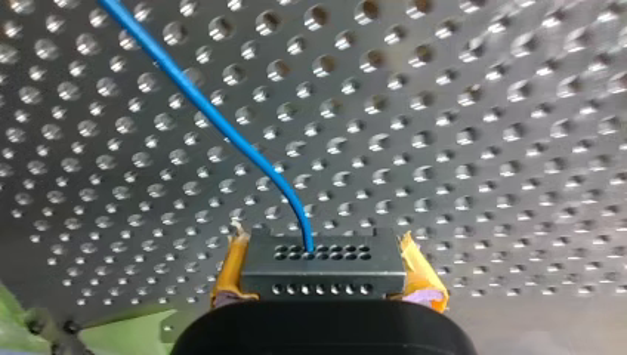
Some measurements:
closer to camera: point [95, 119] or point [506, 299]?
point [95, 119]
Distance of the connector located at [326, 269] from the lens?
11.2 centimeters
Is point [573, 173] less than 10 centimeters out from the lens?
no
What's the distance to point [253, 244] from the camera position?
12.3 centimeters
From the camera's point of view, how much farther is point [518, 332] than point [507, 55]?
10.8 centimeters
